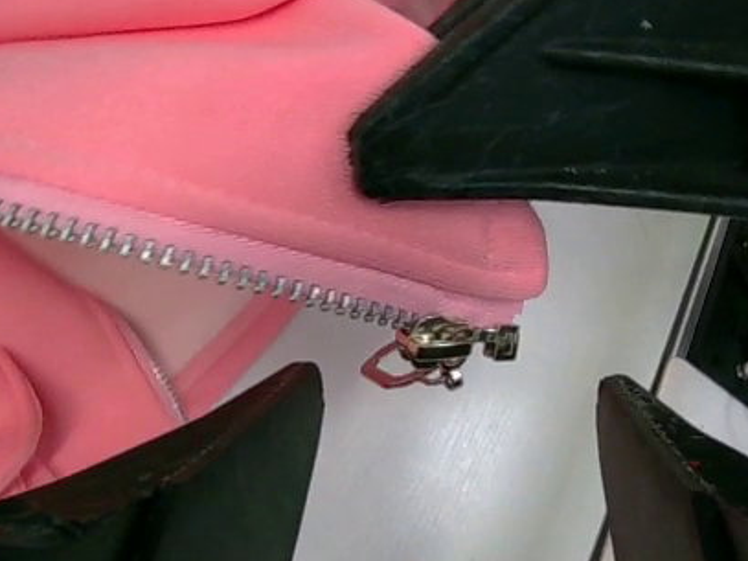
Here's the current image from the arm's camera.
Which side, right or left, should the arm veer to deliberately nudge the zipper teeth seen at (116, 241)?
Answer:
left
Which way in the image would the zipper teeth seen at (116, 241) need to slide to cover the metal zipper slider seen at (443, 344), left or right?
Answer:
right
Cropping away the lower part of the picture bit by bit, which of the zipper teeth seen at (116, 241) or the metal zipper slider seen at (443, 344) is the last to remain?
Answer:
the zipper teeth
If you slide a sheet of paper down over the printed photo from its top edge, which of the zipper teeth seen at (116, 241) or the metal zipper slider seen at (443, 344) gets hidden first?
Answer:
the zipper teeth
